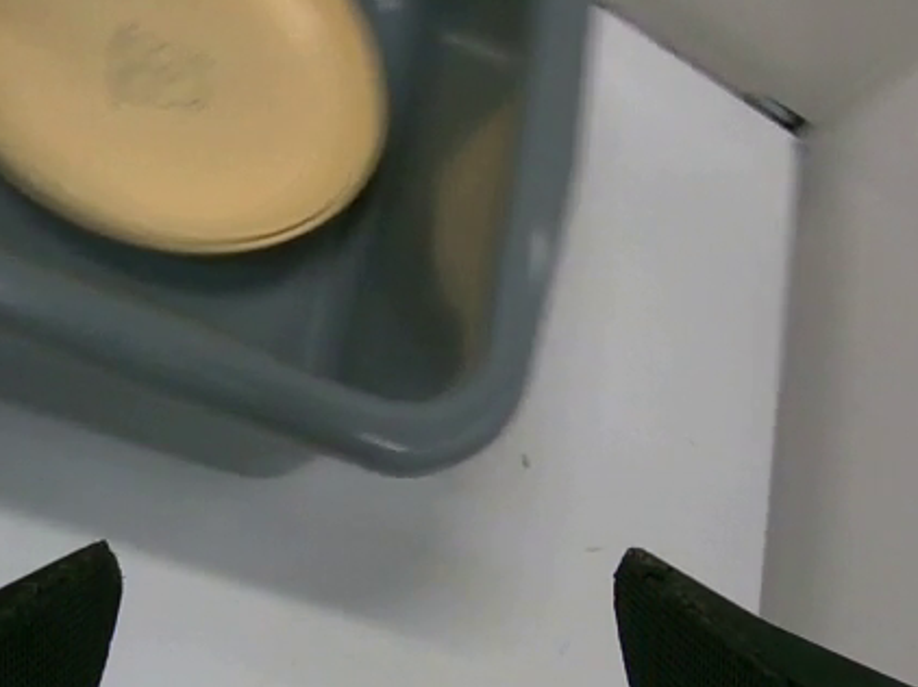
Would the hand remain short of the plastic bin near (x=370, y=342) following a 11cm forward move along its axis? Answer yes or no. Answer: Yes.
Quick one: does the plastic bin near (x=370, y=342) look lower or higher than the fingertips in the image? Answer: Higher.
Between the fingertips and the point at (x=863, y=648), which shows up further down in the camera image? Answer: The point at (x=863, y=648).
